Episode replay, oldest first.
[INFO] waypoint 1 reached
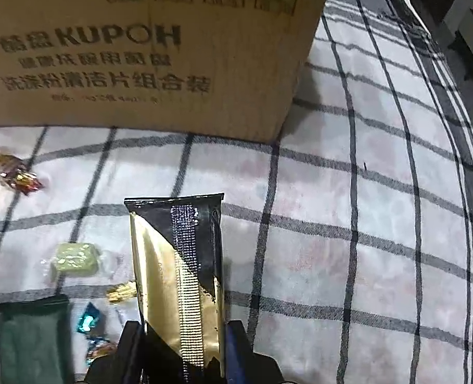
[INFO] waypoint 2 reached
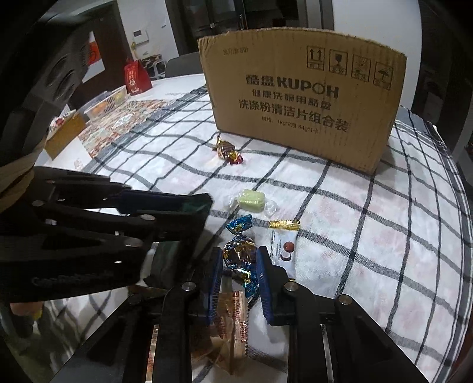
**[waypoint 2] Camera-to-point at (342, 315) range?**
0.055 metres

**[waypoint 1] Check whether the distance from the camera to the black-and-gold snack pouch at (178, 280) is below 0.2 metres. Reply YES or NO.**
YES

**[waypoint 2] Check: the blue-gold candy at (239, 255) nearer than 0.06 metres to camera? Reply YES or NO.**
NO

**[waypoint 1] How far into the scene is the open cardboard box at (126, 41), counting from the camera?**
0.136 metres

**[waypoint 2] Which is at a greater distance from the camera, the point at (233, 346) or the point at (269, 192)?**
the point at (269, 192)

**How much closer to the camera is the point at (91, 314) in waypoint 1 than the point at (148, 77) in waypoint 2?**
0.484 metres

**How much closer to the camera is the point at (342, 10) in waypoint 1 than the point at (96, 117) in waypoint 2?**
0.245 metres

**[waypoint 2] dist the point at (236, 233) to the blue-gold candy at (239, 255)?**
0.024 metres

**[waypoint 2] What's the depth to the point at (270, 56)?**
0.130 metres

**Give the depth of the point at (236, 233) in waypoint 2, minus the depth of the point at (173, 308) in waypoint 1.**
0.035 metres

